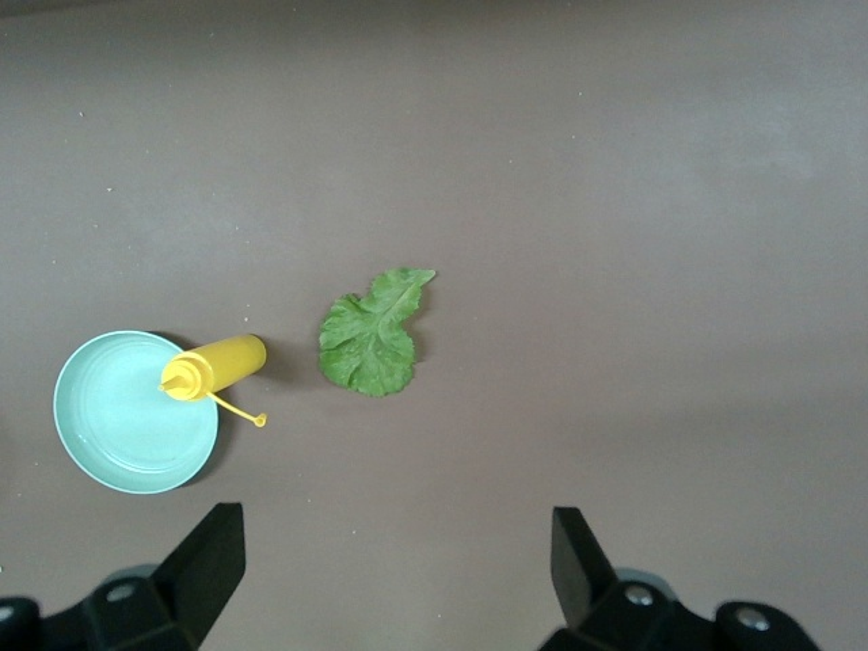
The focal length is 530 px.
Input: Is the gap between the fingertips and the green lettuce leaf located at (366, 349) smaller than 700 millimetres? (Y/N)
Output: Y.
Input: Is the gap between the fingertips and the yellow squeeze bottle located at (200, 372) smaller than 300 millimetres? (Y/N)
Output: N.
